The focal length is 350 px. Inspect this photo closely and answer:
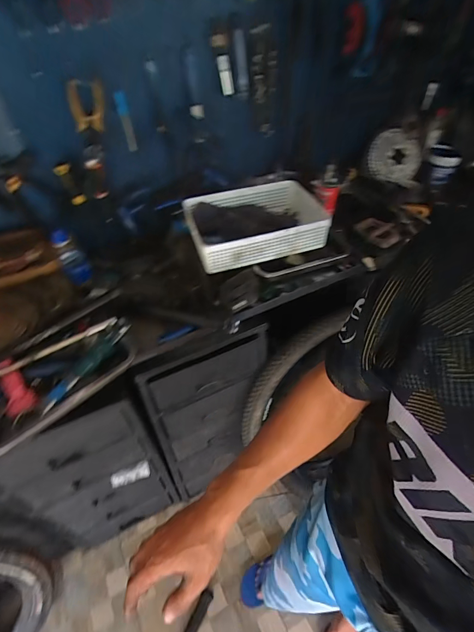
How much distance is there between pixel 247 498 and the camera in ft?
1.400

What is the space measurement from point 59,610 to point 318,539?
1053mm

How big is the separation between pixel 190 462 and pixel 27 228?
0.854 meters

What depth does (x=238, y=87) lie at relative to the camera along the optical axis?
0.868 meters

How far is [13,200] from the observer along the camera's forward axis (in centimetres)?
78.1

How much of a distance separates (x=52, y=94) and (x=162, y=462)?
0.974m

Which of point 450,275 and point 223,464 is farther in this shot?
point 223,464

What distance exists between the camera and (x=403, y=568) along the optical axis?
0.320 metres

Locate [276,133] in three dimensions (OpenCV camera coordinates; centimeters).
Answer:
(11.5, -52.8, 100.4)

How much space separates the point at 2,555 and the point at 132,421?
1.458ft

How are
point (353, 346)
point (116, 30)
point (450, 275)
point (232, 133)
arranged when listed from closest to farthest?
point (450, 275) < point (353, 346) < point (116, 30) < point (232, 133)

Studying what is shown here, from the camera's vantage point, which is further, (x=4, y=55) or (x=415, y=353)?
(x=4, y=55)

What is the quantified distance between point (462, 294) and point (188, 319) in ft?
2.024

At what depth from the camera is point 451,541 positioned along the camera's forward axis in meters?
0.228

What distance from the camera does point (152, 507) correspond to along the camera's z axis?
4.022ft

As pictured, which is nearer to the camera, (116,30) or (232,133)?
(116,30)

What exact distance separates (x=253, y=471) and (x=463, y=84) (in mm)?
1387

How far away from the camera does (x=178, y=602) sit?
0.405 meters

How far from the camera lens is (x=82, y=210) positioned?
0.856 m

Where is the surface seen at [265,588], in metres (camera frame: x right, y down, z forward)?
(0.063, 0.603, 0.767)

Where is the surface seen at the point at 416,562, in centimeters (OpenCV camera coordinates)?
(15.7, 21.5, 30.3)

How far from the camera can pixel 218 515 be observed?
417 mm

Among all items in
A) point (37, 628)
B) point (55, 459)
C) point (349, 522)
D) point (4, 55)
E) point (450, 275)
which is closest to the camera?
point (450, 275)
